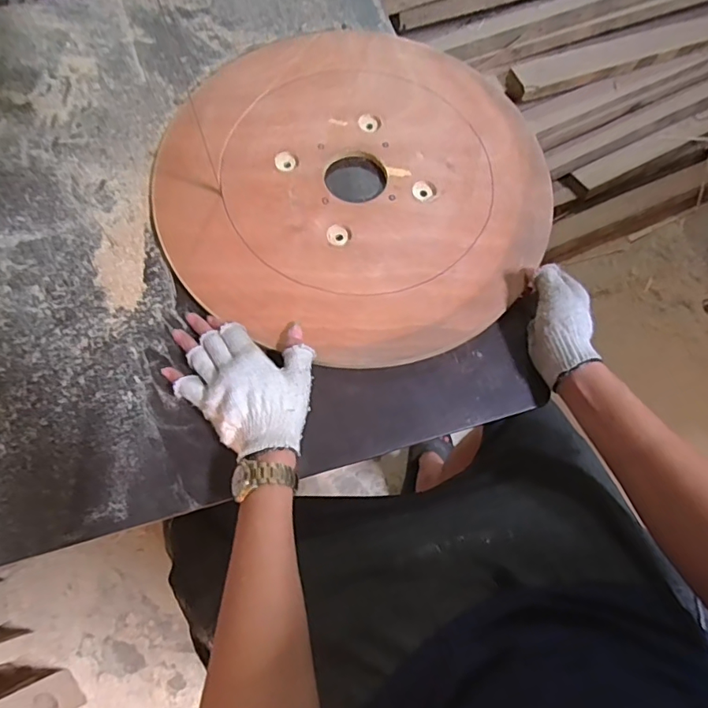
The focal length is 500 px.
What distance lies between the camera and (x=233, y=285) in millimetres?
574

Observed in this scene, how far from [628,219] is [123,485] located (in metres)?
1.51

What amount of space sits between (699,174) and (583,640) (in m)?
1.58

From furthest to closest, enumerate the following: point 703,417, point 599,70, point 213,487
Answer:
point 599,70
point 703,417
point 213,487

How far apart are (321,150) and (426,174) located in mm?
136

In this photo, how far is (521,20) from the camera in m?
1.36

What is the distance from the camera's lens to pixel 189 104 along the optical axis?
0.66 meters

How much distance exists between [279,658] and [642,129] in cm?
166.7

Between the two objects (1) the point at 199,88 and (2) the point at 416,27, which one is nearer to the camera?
(1) the point at 199,88

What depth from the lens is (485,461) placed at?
2.066 ft

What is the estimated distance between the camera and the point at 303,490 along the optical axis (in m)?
1.23

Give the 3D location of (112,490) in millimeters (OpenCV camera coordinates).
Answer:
(-242, 136, 506)

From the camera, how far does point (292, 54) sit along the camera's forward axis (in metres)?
0.69

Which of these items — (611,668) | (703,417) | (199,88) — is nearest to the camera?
(611,668)

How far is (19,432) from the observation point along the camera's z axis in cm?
51.9

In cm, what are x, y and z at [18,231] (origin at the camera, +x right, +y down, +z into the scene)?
(-39.3, -14.4, 59.1)

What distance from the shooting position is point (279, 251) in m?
0.59

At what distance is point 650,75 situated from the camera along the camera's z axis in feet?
4.89

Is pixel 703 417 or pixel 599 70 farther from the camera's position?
pixel 599 70

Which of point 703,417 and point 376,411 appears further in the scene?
point 703,417

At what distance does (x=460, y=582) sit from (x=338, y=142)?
525 mm

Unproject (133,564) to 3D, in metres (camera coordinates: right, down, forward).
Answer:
(-0.505, 0.481, 1.156)

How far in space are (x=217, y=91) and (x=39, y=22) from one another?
0.28 meters
